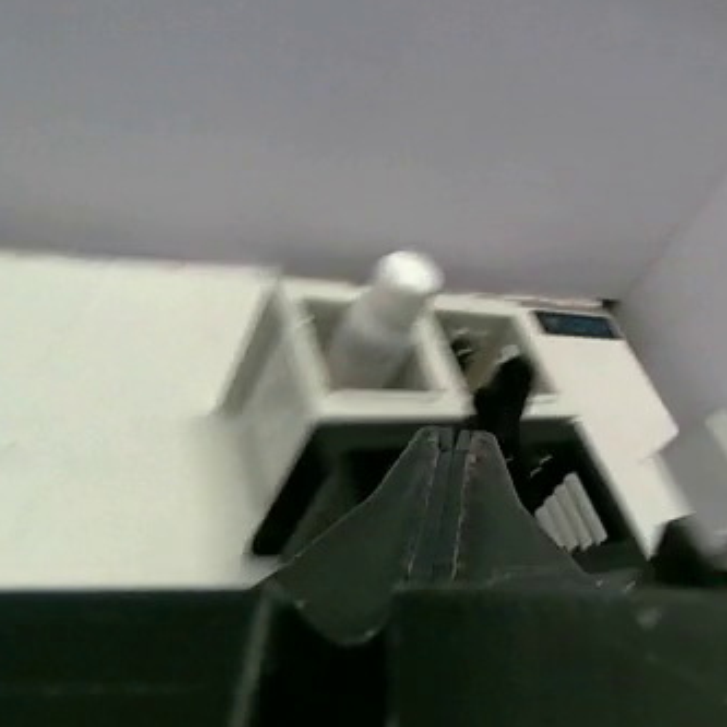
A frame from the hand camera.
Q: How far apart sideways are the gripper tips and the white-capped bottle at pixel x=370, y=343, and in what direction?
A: 6.6 centimetres left
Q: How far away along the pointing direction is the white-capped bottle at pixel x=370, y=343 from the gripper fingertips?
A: 24.2 centimetres
